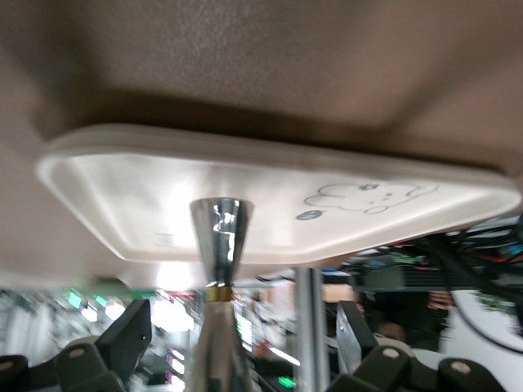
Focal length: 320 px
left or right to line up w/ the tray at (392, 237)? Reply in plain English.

Right!

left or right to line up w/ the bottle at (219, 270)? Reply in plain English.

Left!

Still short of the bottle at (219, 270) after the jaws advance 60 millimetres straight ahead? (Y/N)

N

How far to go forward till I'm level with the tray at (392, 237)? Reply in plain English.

About 87 millimetres along the axis.

